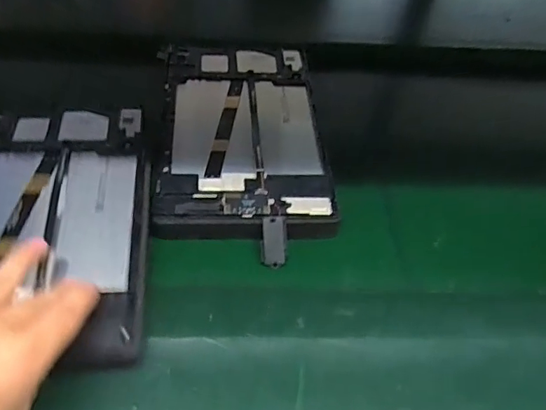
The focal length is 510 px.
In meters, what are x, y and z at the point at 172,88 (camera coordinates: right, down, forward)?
(-0.100, -0.116, 0.498)

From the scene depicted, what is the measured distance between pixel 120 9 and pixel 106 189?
82.5cm

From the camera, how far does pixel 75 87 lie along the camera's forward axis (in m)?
1.121

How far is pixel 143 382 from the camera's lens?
0.326 meters

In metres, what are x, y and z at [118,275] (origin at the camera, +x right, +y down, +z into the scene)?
(-0.106, 0.048, 0.342)

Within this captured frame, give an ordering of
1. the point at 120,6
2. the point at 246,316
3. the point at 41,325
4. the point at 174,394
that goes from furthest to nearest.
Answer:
the point at 120,6
the point at 246,316
the point at 174,394
the point at 41,325

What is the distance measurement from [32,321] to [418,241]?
0.999 ft

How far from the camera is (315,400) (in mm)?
334

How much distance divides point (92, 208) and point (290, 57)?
0.926 ft

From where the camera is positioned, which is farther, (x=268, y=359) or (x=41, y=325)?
(x=268, y=359)

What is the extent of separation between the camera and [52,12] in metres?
0.998

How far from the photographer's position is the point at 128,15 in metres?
1.102

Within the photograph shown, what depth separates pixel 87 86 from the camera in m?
1.137

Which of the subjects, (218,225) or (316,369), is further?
(218,225)

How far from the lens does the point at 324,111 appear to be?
1.149m

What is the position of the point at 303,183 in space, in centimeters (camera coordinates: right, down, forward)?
(2.5, -1.8, 43.0)

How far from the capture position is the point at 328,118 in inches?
45.27

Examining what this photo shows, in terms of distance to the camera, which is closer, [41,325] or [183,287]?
[41,325]

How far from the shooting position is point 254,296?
0.378 m

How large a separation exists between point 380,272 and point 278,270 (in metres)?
0.079

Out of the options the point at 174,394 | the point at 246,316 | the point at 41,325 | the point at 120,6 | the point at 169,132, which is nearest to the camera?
the point at 41,325

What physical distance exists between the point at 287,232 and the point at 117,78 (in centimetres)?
90.9

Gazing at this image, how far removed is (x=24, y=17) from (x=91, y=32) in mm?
148
